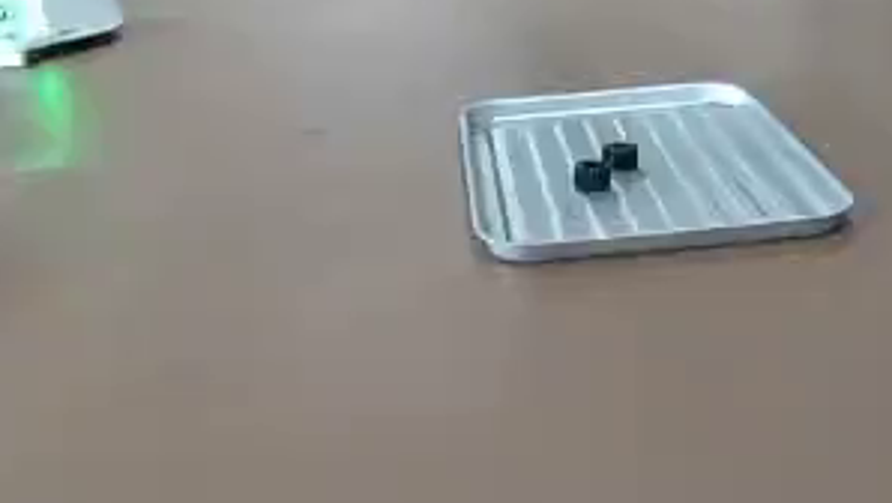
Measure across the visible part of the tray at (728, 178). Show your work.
Actual size ≈ 20.1 cm
Opposite edges: (468, 185), (814, 154)
Size in the image = √((814 − 468)² + (185 − 154)²) = 347 px
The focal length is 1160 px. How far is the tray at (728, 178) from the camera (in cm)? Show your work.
Distance from the camera = focal length × actual size / size in the image = 1160 × 20.1 / 347 = 67.2 cm
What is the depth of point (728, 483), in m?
0.402
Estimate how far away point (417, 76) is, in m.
0.961
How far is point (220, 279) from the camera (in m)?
0.596
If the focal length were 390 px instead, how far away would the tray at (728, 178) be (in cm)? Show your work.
Distance from the camera = focal length × actual size / size in the image = 390 × 20.1 / 347 = 22.6 cm
